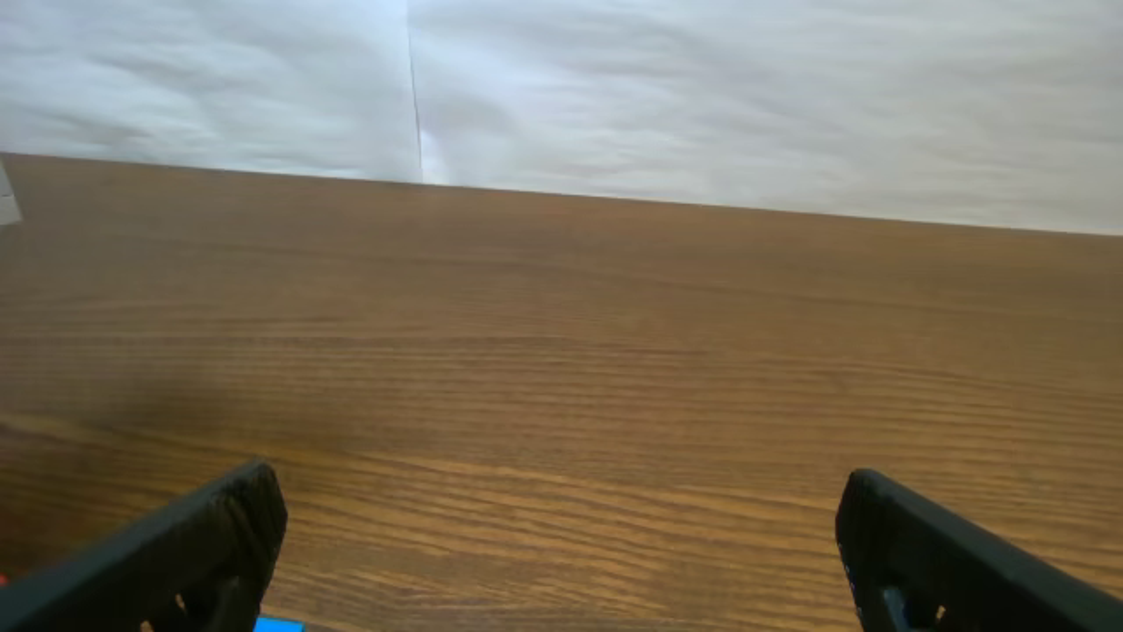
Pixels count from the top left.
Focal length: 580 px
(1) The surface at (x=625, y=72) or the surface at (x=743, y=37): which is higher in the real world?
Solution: surface at (x=743, y=37)
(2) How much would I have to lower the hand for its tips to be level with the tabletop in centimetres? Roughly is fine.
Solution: 16
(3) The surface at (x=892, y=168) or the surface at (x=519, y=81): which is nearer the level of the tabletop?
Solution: surface at (x=892, y=168)
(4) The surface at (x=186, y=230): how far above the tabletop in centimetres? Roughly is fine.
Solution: 0
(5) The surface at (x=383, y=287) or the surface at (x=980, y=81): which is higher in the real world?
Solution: surface at (x=980, y=81)
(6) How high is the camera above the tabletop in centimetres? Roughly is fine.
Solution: 25
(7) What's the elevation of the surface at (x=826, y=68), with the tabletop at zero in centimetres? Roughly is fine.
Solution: 14
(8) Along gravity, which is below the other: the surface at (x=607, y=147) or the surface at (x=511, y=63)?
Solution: surface at (x=607, y=147)
